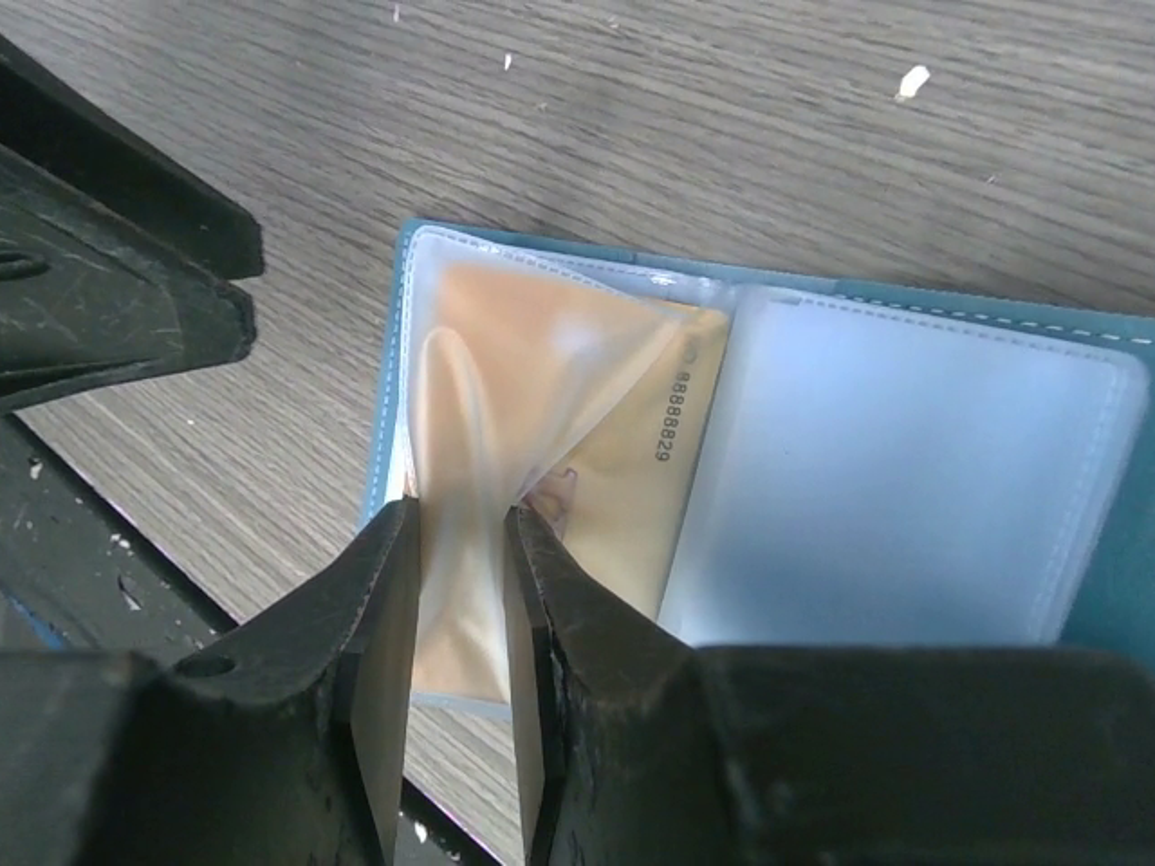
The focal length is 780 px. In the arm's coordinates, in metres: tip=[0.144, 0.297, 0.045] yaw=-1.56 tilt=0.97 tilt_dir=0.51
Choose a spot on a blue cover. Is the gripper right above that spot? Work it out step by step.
Blue cover: pixel (1150, 614)
Going straight down, the gripper lands at: (455, 524)
Error right in the image ≈ 0.106 m
Error up in the image ≈ -0.007 m
Image right, in the arm's axes = (cos(yaw), sin(yaw)) = (cos(-1.56), sin(-1.56)) = (0.011, -1.000)
Image up, in the arm's axes = (-sin(yaw), cos(yaw)) = (1.000, 0.011)
Move = error right · image right + error up · image up = 0.106 · (0.011, -1.000) + (-0.007) · (1.000, 0.011) = (-0.006, -0.106) m
New position = tip + move = (0.144, 0.297) + (-0.006, -0.106) = (0.138, 0.191) m
Length of the move = √((-0.006)² + (-0.106)²) = 0.106 m
Lined up (within 0.02 m)? 0.106 ≥ 0.02, so no
